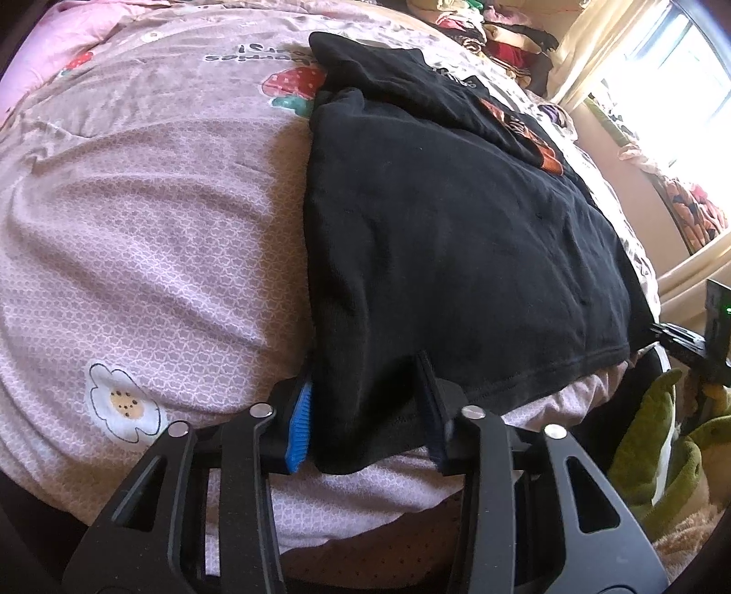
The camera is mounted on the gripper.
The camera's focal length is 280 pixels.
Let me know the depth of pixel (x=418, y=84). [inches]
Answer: 8.5
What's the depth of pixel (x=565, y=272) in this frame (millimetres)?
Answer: 184
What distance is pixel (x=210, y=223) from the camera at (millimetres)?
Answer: 106
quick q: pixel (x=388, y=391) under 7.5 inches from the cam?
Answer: yes
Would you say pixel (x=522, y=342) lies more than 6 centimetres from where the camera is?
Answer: yes
